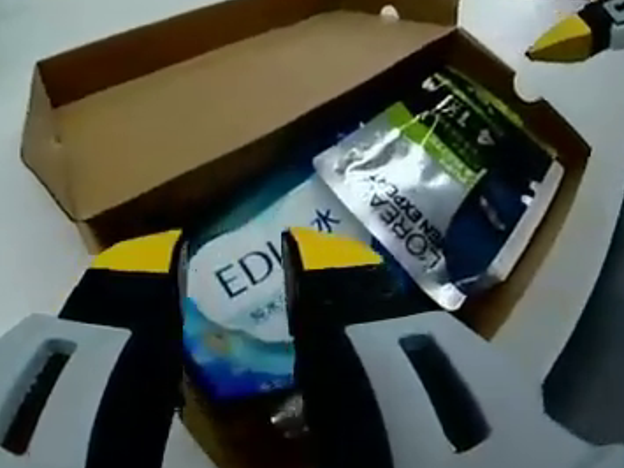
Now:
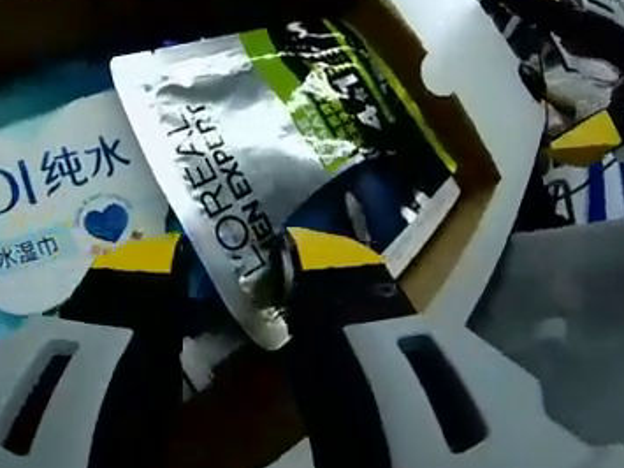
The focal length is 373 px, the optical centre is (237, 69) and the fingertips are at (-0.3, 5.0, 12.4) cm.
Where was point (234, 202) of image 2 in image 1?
[413, 225]
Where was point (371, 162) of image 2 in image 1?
[493, 171]
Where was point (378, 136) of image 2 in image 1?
[494, 149]
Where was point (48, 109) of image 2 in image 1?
[274, 203]
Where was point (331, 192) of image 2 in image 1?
[471, 200]
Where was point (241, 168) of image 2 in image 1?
[412, 202]
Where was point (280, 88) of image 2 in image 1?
[422, 141]
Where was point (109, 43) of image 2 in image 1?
[302, 147]
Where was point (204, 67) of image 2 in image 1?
[370, 145]
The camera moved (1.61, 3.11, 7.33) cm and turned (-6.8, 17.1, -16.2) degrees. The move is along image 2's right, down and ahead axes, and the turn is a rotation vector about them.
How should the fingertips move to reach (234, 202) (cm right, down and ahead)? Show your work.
Match in image 1: (413, 225)
Lens distortion: too large to triangulate
Depth by eye ≈ 12.4 cm
Right of the camera ≈ -0.1 cm
Down from the camera ≈ 4.6 cm
Offset = (right, down, depth) - fingertips = (-0.1, 4.6, 12.4) - (-0.3, 5.0, 12.4) = (0.2, -0.4, 0.0) cm
Between the fingers? yes
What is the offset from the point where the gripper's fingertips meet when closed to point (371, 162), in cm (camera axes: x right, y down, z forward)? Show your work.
Match in image 1: (493, 171)
Lens distortion: too large to triangulate
Depth by eye ≈ 16.3 cm
Right of the camera ≈ 6.3 cm
Down from the camera ≈ 4.4 cm
Offset = (right, down, depth) - fingertips = (6.3, 4.4, 16.3) - (-0.3, 5.0, 12.4) = (6.6, -0.6, 3.9) cm
Between the fingers? no
